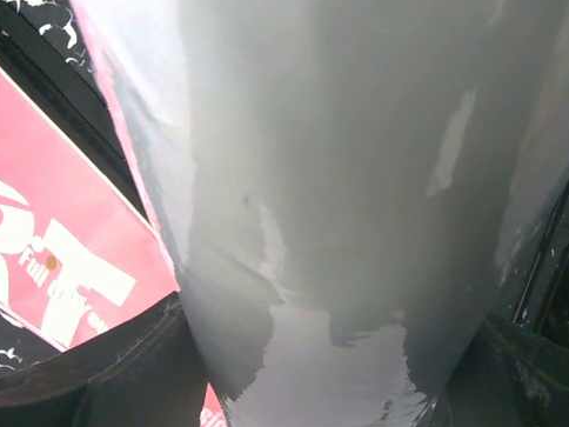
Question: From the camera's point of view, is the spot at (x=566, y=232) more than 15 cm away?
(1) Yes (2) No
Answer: (1) Yes

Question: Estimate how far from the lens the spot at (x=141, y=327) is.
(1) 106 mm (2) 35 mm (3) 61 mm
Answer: (1) 106 mm

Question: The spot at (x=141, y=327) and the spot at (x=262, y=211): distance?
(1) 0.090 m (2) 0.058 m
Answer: (2) 0.058 m

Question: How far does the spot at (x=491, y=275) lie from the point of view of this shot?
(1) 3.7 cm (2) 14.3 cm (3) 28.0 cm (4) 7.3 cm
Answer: (4) 7.3 cm

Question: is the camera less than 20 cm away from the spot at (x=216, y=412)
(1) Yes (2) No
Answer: (2) No

